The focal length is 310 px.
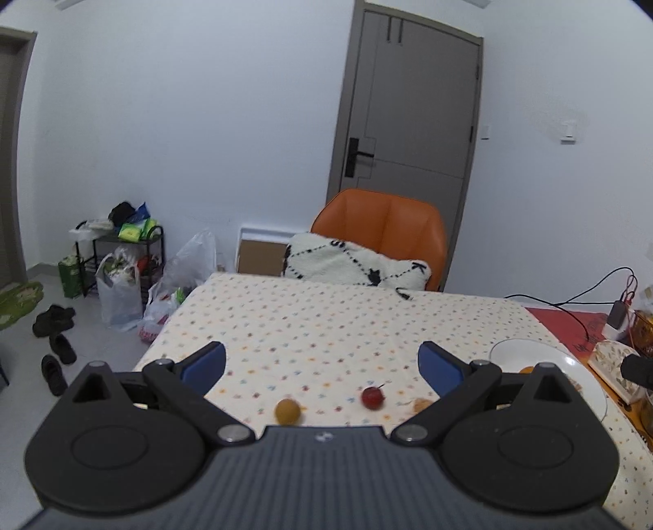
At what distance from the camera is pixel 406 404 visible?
0.318 m

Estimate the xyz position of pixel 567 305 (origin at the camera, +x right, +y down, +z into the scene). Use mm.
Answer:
(940, 128, 882)

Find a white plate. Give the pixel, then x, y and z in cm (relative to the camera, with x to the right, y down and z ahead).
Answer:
[527, 351], at (32.2, 12.5, 39.0)

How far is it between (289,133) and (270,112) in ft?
0.572

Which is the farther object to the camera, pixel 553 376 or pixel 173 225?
pixel 173 225

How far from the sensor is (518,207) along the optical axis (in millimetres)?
1258

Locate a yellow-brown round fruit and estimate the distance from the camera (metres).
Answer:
(288,412), 0.268 metres

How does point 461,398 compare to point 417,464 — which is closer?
point 417,464

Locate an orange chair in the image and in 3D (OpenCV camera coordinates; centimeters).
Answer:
(384,232), at (21.9, -14.3, 107.9)

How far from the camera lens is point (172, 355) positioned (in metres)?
0.337

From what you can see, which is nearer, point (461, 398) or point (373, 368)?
point (461, 398)

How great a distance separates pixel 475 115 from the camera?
159.1 cm

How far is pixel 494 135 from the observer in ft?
4.703

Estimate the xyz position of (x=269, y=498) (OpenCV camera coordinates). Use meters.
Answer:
(-0.009, 0.039, 0.041)

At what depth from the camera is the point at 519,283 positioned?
1.225 m

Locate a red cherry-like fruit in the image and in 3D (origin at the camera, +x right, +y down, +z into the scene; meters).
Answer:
(372, 398), at (0.053, 0.135, 0.304)

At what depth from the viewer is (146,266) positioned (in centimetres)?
163.0

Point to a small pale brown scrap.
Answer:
(423,405)

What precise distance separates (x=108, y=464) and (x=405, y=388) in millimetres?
352

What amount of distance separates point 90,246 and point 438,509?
2.330 m

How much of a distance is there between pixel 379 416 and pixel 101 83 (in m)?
2.383

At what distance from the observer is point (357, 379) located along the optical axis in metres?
0.355

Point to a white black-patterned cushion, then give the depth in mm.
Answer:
(355,265), 963 mm
